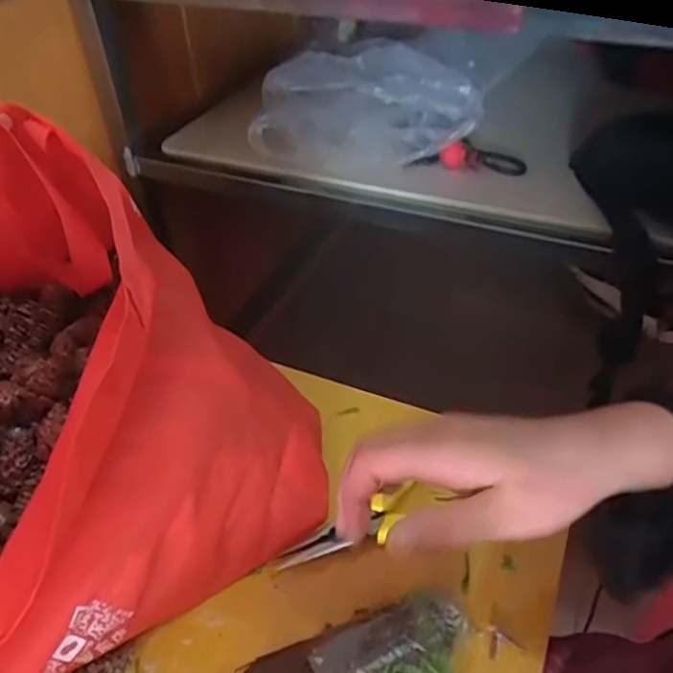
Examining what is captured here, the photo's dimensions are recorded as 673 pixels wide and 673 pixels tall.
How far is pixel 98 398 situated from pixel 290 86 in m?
0.49

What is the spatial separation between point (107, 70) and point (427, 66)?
0.36 metres

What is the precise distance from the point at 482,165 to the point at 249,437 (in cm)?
42.9

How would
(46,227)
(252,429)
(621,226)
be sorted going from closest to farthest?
(252,429) < (46,227) < (621,226)

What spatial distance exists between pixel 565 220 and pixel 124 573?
1.639ft

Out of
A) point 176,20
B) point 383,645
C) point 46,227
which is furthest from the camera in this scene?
point 176,20

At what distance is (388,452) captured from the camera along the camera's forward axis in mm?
287

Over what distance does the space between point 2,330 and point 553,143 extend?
0.54 metres

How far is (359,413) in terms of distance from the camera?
484mm

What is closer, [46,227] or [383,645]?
[383,645]

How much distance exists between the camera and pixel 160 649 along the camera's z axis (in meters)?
0.35

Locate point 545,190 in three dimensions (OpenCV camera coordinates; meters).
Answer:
(0.209, -0.146, 0.611)

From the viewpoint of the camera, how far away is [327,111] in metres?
0.67

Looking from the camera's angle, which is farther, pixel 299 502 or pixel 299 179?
pixel 299 179

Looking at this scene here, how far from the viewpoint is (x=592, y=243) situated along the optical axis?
0.58m

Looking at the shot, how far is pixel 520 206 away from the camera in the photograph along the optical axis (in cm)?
61.1

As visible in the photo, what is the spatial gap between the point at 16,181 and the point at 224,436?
0.24 meters

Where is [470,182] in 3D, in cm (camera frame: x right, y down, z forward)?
(14.8, -17.0, 67.4)

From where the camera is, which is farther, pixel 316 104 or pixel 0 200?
pixel 316 104

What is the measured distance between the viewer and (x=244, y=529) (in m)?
0.37

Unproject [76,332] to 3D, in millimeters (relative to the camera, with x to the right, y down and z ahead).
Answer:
(-181, -3, 425)

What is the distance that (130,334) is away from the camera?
0.30 m

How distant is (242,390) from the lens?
383 mm
